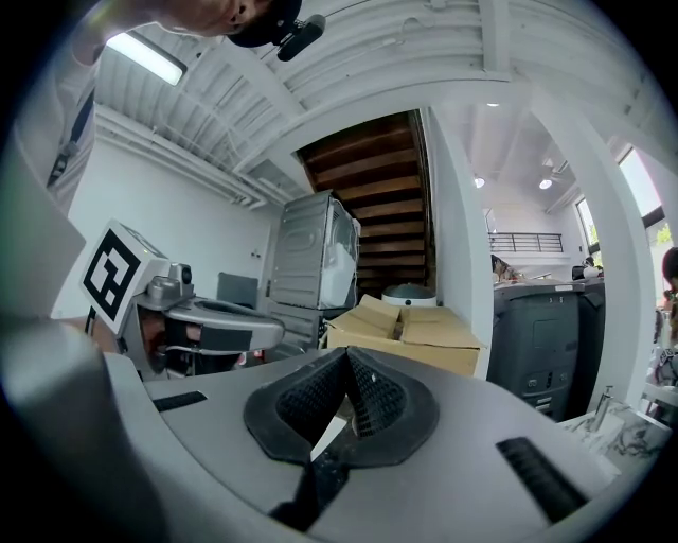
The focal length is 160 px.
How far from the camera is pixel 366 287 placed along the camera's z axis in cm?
277.4

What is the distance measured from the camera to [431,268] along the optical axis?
7.525 ft

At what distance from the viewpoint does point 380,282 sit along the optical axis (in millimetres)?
2656

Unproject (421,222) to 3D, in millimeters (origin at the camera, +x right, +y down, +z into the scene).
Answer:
(922, -577, 1800)

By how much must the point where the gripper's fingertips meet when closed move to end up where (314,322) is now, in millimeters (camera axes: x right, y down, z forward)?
(-183, 271, 826)

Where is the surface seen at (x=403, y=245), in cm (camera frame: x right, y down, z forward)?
(78.1, -32.5, 208.0)

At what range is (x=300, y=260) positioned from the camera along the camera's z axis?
1066mm

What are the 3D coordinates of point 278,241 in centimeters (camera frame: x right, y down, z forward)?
(-53.6, -22.6, 120.8)

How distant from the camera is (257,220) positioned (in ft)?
8.309

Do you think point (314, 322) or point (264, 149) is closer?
point (314, 322)

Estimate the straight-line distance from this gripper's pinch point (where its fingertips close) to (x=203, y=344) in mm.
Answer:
104

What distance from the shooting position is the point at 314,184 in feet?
5.742

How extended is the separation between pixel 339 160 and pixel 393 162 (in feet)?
1.937

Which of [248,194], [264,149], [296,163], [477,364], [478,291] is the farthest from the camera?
[248,194]

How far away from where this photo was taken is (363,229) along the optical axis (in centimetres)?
212.1

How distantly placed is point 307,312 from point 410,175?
1650 millimetres

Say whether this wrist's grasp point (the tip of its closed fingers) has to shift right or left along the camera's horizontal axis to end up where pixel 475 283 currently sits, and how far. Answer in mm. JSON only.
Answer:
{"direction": "right", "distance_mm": 557}

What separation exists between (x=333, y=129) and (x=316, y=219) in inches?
35.42

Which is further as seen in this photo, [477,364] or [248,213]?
[248,213]

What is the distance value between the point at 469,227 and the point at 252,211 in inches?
115.96

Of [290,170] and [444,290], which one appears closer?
[444,290]

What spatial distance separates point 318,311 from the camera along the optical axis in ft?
3.084

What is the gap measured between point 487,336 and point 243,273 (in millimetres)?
2849

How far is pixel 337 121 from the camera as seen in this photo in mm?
1065

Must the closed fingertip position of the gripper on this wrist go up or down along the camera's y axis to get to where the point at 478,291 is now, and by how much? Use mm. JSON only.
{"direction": "down", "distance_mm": 38}

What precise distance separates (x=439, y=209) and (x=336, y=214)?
1188 mm

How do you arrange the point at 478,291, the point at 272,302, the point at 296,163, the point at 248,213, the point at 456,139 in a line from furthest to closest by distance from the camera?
the point at 248,213 → the point at 296,163 → the point at 272,302 → the point at 456,139 → the point at 478,291
